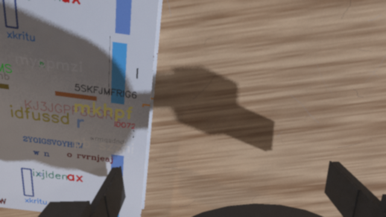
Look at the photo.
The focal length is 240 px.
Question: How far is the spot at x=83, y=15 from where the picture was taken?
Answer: approx. 97 millimeters

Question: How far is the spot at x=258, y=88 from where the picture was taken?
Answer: approx. 118 millimeters

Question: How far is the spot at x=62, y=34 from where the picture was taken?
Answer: approx. 99 millimeters

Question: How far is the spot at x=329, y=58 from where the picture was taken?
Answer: approx. 113 millimeters

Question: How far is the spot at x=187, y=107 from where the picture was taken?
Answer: approx. 121 millimeters

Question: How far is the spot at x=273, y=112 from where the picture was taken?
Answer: approx. 122 millimeters

